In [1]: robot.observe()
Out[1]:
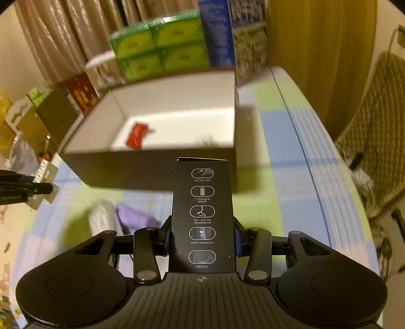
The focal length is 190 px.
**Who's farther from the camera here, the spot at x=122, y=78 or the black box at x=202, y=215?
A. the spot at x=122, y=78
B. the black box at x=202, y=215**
A. the spot at x=122, y=78

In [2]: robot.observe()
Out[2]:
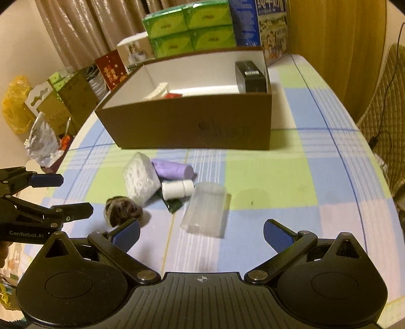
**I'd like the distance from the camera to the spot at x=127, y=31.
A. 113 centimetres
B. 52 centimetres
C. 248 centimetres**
A. 113 centimetres

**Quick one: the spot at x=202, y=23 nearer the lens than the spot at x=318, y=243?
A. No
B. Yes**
A. No

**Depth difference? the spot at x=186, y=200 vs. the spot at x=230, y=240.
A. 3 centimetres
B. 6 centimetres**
B. 6 centimetres

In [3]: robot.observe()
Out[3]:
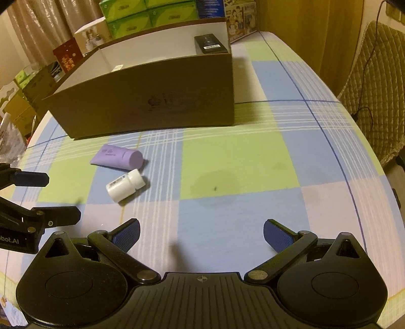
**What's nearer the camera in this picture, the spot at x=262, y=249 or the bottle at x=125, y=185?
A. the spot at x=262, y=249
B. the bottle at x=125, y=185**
A. the spot at x=262, y=249

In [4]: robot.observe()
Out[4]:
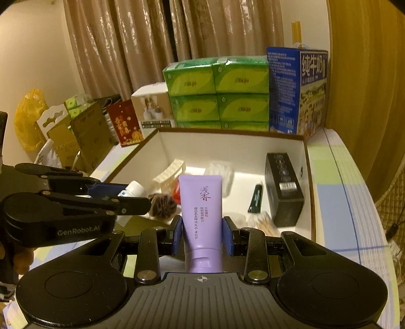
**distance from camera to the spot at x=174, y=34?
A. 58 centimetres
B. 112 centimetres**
B. 112 centimetres

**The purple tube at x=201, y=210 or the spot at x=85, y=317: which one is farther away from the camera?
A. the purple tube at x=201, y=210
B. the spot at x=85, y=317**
A. the purple tube at x=201, y=210

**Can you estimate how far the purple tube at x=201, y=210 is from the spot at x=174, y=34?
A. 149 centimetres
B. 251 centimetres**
A. 149 centimetres

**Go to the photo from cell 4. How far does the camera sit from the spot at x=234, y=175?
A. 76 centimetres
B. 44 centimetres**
B. 44 centimetres

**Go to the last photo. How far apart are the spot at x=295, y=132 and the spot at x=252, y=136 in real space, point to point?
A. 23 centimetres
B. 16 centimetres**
B. 16 centimetres

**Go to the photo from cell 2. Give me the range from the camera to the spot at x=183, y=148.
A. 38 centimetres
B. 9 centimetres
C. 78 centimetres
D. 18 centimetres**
A. 38 centimetres

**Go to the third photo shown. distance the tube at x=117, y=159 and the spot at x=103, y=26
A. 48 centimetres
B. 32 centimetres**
A. 48 centimetres

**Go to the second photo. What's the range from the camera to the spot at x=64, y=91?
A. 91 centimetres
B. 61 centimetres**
A. 91 centimetres

